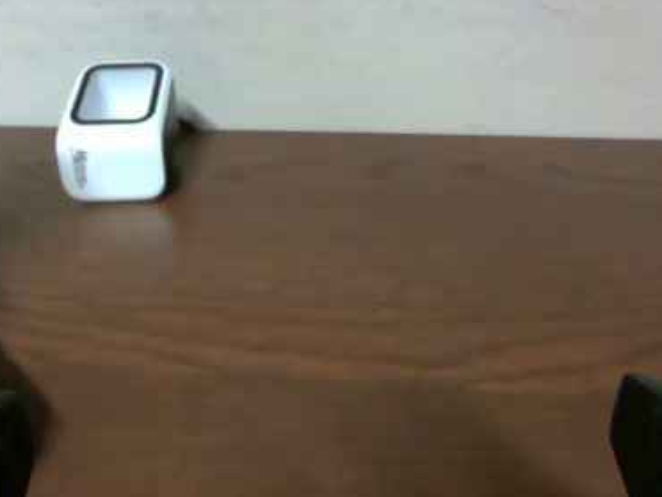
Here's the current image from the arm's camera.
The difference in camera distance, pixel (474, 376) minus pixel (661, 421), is 0.240 m.
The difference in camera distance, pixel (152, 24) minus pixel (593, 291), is 0.170 m.
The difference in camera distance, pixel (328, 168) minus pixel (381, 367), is 0.206 m.
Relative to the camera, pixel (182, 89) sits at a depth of 0.591 m.
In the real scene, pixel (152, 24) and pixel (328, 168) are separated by 0.229 m, point to point.
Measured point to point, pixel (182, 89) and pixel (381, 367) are 0.395 m apart.
